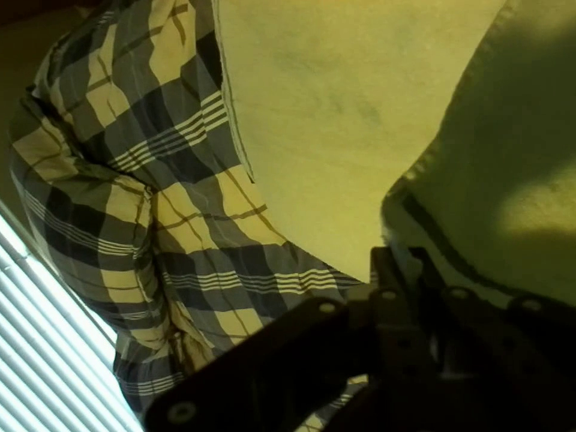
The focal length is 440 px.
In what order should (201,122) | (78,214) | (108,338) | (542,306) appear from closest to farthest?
(542,306), (201,122), (78,214), (108,338)

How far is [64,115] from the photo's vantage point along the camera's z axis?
39.20 inches

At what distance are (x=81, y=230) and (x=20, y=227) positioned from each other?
2.650 ft

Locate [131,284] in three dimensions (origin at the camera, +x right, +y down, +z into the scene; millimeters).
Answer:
(-377, 167, 1104)

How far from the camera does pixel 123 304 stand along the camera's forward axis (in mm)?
1168

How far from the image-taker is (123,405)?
6.026 feet

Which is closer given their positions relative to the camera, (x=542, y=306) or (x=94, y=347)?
(x=542, y=306)

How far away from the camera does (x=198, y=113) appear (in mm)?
645

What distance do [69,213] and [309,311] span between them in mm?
966

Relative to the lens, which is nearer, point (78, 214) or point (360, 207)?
point (360, 207)

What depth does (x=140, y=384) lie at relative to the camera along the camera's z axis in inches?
56.86

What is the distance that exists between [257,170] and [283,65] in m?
0.152

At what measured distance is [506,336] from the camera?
0.096 m

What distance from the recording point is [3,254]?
63.64 inches

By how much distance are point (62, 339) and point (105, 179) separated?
1.048 metres

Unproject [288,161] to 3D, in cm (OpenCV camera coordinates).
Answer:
(0.1, -5.6, 44.8)

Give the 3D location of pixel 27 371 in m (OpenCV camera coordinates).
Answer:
(-0.920, 0.555, 1.646)

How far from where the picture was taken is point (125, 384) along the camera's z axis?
4.879ft

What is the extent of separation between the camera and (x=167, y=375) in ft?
4.574

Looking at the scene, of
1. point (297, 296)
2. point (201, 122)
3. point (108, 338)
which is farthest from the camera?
point (108, 338)

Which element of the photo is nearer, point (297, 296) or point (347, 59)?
point (347, 59)

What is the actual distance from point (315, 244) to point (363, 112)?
206 mm

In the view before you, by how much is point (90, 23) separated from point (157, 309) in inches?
28.77
